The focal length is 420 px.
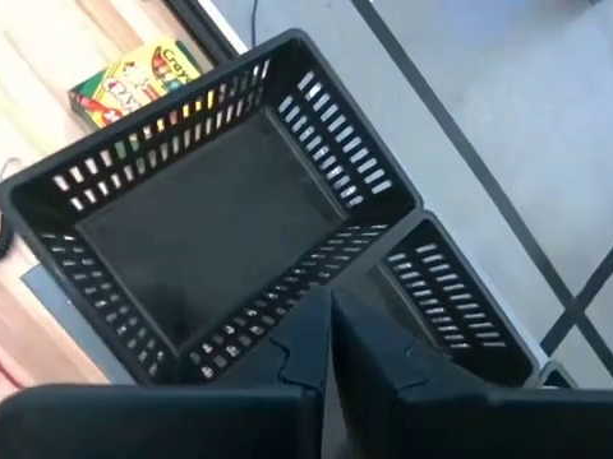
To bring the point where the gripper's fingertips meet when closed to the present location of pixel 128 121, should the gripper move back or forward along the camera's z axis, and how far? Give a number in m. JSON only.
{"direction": "forward", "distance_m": 0.059}

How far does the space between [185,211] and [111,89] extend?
0.17 meters

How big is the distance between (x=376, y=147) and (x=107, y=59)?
273 mm

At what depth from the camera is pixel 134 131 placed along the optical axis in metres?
0.17

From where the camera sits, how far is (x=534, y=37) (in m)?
1.79

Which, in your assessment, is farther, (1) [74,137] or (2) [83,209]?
(1) [74,137]

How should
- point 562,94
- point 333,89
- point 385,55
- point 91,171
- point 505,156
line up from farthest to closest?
point 562,94, point 505,156, point 385,55, point 333,89, point 91,171

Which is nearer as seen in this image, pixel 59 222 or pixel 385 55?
pixel 59 222

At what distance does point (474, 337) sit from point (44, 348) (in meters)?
0.30

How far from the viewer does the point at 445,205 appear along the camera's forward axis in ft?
4.83

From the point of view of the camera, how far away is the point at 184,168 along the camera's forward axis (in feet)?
0.74

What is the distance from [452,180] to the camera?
1.50 m

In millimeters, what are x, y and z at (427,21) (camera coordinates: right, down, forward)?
(463, -801, 1594)

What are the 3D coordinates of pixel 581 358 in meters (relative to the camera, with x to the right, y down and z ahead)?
(1.047, 0.493, 1.574)

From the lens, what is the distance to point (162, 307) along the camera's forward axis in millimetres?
210

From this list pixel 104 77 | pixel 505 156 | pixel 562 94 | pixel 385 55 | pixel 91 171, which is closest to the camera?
pixel 91 171

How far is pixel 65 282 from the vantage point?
0.15m

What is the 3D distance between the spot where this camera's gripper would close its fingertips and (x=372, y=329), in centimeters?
2.9

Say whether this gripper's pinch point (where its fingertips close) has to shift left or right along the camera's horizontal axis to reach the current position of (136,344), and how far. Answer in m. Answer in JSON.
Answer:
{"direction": "left", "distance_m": 0.079}

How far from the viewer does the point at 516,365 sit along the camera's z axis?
0.23m

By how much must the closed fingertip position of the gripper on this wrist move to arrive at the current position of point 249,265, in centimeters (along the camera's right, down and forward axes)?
(-4.0, 0.1, 12.2)

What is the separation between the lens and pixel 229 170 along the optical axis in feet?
0.77

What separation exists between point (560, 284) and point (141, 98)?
1.72 m

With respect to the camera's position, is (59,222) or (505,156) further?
(505,156)

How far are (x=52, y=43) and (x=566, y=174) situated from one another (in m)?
1.89

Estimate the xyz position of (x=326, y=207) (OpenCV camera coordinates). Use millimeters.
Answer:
(12, -14, 253)

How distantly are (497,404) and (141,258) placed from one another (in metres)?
0.20
